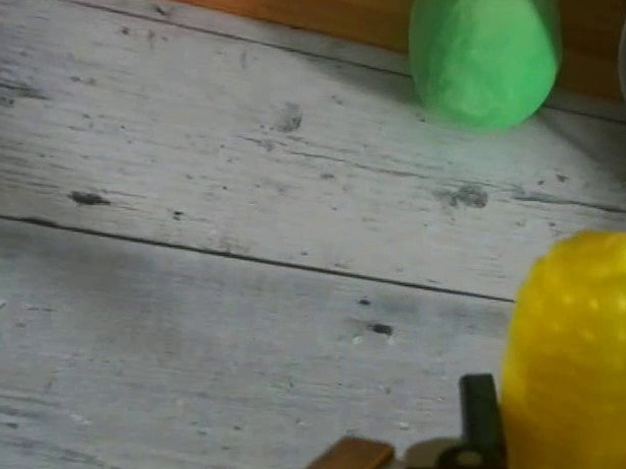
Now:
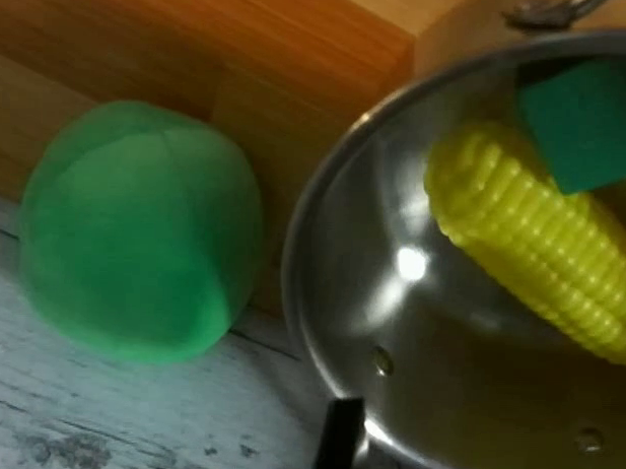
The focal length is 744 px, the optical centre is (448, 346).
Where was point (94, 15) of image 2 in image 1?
out of view
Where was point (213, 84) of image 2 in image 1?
out of view
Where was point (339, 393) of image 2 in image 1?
out of view
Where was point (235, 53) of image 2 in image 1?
out of view
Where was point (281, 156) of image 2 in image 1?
out of view
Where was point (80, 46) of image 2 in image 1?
out of view
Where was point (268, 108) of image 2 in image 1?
out of view
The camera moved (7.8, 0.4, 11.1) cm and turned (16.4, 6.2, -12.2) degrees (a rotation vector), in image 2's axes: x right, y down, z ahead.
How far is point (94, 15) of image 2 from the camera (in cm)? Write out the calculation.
Match in image 1: out of view, so can't triangulate
Depth ≈ 19.3 cm
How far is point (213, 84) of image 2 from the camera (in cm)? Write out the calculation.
Match in image 1: out of view, so can't triangulate
Depth ≈ 20.1 cm
